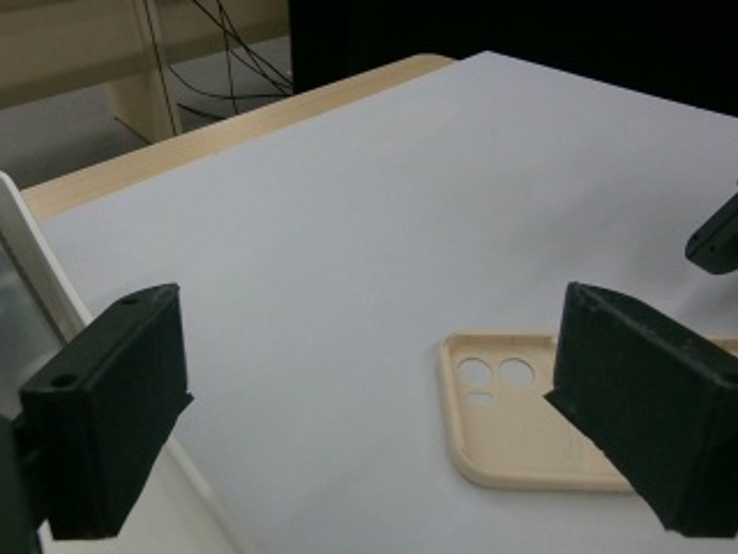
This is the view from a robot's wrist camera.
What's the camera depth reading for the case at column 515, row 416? I'd say 24.2 cm.
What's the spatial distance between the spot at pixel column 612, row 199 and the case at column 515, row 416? The distance is about 22.8 cm.
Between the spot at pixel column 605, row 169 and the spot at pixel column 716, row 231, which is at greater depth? The more distant is the spot at pixel column 605, row 169.
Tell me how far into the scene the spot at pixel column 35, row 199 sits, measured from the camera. Maybe 41.1 cm.
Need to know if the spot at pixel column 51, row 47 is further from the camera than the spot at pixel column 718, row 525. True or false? true
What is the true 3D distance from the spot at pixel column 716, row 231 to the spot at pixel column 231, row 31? Just about 167.9 cm.
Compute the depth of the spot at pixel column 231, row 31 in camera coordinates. About 161.7 cm from the camera.
